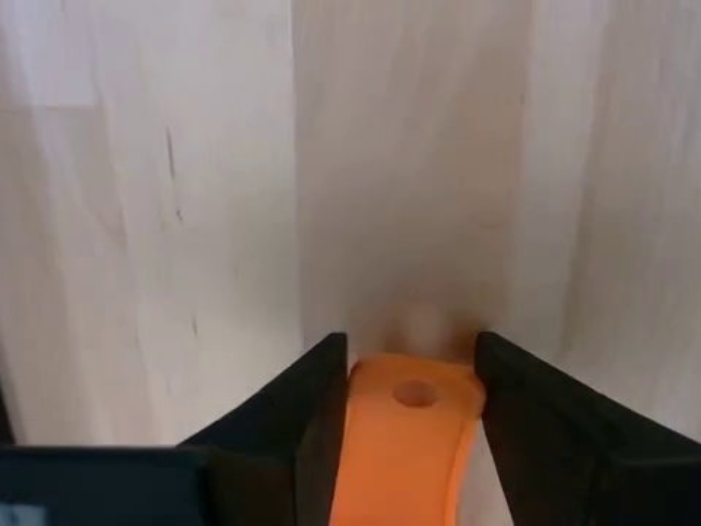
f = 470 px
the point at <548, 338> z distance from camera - 0.102 m
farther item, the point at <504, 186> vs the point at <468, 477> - the point at <468, 477>
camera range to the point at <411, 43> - 0.091 m
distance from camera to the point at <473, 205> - 0.098 m
